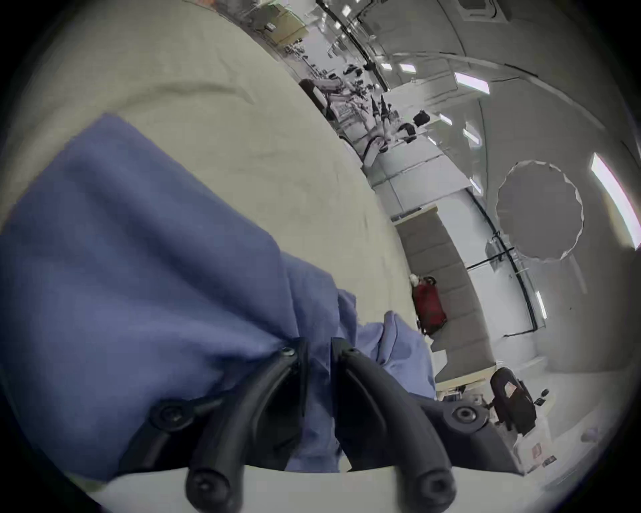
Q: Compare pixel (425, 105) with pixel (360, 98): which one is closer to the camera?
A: pixel (360, 98)
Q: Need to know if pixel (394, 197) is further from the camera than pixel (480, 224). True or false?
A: false
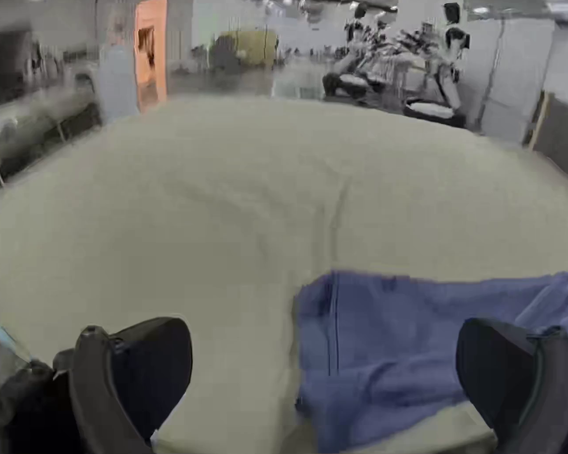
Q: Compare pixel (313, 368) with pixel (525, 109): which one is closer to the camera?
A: pixel (313, 368)
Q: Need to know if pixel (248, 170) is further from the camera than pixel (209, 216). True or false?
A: true
